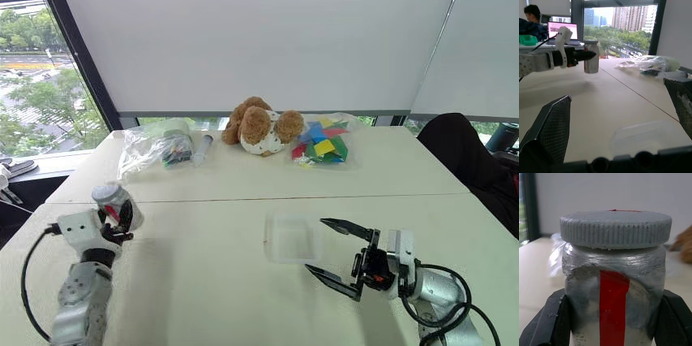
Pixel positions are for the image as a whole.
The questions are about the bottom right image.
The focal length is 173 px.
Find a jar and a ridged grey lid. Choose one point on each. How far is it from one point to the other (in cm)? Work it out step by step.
Jar: pixel (612, 317), depth ≈ 7.1 cm
Ridged grey lid: pixel (616, 228), depth ≈ 5.8 cm
Gap across the image ≈ 3.3 cm
Depth gap = 7.1 - 5.8 = 1.3 cm
Total distance = √(gap across the image² + depth gap²) = √(3.3² + 1.3²) = 3.5 cm
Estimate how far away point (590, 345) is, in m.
0.08
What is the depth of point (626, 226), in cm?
5.8
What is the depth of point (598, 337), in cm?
7.6
